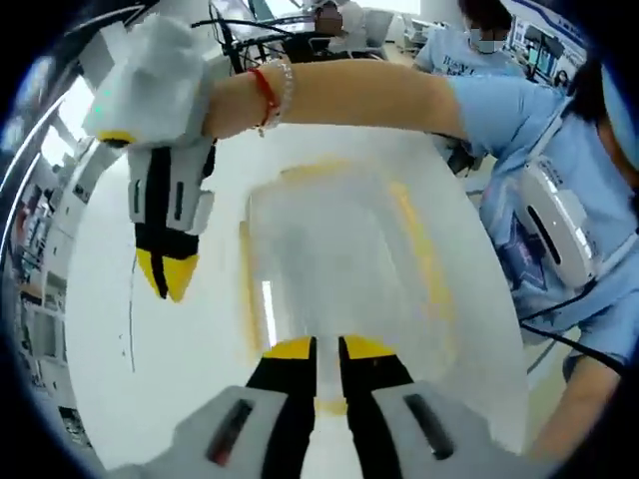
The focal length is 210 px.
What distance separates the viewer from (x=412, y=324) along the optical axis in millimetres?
188

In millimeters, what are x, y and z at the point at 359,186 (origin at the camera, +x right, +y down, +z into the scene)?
(45, -69, 270)

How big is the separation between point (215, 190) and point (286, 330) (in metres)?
0.25

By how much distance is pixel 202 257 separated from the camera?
9.96 inches

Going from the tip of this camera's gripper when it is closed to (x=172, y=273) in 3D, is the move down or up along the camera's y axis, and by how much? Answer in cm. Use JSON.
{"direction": "up", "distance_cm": 2.4}

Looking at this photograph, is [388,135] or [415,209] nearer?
[415,209]

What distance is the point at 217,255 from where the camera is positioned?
251mm

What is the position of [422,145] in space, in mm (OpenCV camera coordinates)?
(160, -153, 297)

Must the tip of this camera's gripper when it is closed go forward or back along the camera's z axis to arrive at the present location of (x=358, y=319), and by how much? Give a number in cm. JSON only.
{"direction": "forward", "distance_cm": 7.4}

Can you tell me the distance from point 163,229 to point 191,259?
0.03m

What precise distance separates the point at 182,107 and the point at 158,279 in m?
0.13

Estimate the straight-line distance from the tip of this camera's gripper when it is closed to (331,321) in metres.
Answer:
0.08

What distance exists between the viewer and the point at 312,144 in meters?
0.32

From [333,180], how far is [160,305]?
315 mm

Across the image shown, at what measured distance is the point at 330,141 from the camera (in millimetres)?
318

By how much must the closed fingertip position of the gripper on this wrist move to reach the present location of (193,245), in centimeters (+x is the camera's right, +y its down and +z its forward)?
(-9.0, -4.5, 0.3)

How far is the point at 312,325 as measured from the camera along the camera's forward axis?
0.661 ft

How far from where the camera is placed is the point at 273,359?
0.253 feet

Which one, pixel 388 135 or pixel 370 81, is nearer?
pixel 370 81

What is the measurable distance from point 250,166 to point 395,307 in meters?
0.30

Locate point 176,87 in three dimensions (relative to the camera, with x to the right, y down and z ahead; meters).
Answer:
(-0.075, -0.076, 0.064)

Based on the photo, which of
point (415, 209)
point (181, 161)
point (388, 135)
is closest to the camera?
point (181, 161)

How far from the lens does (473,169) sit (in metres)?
0.68

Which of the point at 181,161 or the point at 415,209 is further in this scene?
the point at 415,209

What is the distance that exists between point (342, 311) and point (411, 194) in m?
0.17

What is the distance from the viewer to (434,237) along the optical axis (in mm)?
227

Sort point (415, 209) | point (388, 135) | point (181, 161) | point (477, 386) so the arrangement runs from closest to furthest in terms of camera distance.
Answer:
point (181, 161), point (477, 386), point (415, 209), point (388, 135)
